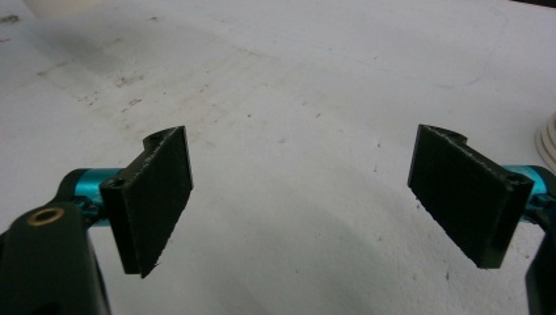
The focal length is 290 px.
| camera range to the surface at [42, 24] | 12in |
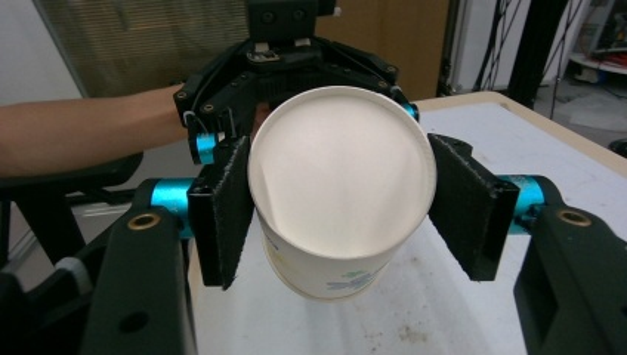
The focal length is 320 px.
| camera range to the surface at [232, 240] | 3in |
